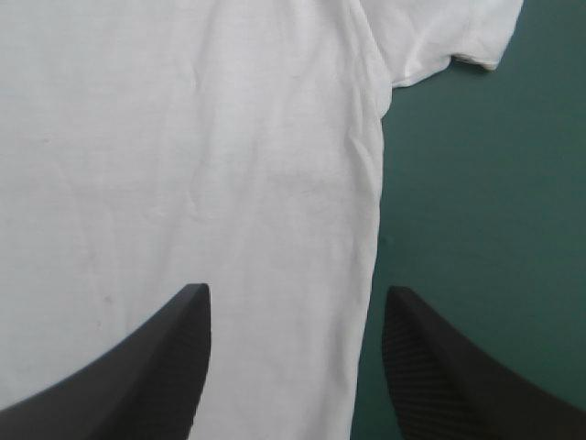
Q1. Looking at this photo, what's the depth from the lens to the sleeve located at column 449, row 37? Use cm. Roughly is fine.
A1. About 24 centimetres.

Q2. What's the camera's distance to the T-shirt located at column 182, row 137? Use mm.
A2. Roughly 252 millimetres.

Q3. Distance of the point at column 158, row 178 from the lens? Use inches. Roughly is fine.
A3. Roughly 10 inches.

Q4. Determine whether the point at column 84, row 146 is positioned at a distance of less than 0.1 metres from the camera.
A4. no

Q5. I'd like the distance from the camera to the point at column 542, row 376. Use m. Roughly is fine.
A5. 0.24 metres or so.

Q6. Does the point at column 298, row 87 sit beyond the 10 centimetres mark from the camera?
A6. yes

